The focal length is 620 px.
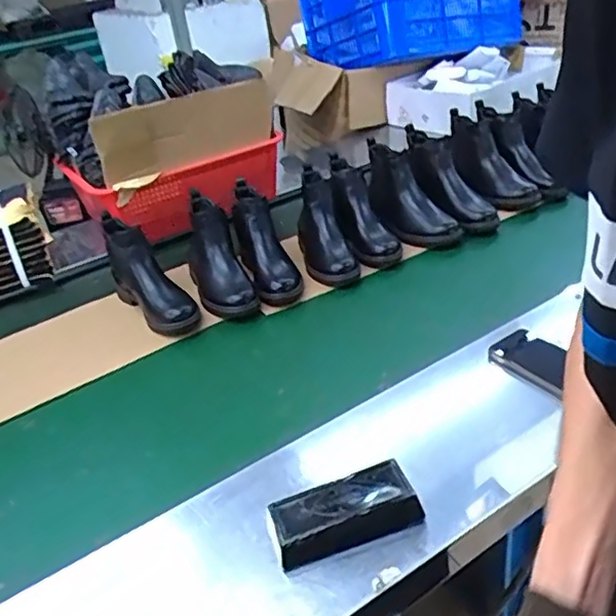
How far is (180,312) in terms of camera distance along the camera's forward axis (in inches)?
40.79

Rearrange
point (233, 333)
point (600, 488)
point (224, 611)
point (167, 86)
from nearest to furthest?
1. point (600, 488)
2. point (224, 611)
3. point (233, 333)
4. point (167, 86)

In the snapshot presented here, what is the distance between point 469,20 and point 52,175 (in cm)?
117.8

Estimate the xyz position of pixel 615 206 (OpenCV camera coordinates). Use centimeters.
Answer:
(14.7, -4.8, 29.8)

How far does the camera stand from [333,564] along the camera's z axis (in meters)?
0.64

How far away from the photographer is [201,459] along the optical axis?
2.661ft

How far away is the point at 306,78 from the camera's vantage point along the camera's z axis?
5.498 feet

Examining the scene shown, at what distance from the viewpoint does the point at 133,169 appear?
1173 millimetres

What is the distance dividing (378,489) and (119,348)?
0.80 metres

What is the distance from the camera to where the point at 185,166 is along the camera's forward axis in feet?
4.00

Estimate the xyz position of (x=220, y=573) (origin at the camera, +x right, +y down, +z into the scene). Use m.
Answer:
(-0.091, 0.276, 0.648)

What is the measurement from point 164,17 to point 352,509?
5.437 feet

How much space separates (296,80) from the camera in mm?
1712

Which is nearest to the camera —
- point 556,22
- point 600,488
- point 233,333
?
point 600,488

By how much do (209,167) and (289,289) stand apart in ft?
1.07

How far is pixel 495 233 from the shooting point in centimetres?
124.5

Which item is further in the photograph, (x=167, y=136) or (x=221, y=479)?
(x=167, y=136)

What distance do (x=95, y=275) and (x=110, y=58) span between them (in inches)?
41.15

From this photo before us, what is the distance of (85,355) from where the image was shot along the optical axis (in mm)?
1255

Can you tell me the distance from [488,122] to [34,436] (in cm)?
106.0

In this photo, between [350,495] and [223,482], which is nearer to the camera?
[350,495]

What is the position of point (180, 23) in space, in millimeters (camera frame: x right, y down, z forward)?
(-299, -666, 1459)
